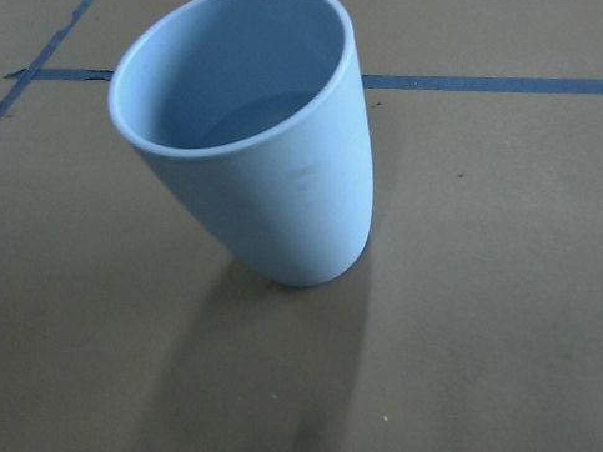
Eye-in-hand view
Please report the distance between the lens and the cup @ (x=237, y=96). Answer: 23.4 cm.
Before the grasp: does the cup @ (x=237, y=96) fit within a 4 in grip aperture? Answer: Yes.
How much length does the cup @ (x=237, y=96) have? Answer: 10.9 cm.
